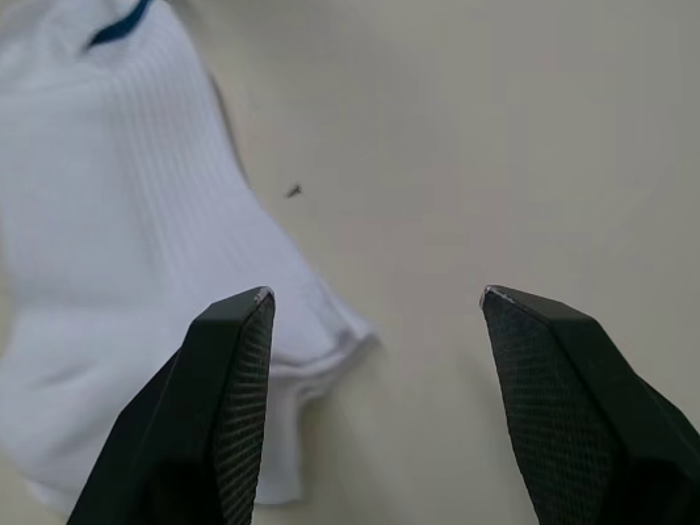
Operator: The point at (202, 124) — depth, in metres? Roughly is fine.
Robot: 0.19 m.
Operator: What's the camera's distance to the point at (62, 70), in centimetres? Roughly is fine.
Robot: 21 cm.
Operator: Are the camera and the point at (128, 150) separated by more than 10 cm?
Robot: Yes.
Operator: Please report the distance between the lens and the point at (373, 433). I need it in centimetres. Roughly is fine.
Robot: 14 cm.
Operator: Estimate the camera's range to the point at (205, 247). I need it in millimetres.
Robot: 168 mm.
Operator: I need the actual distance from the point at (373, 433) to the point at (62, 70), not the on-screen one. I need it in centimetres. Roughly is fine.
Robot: 19 cm.
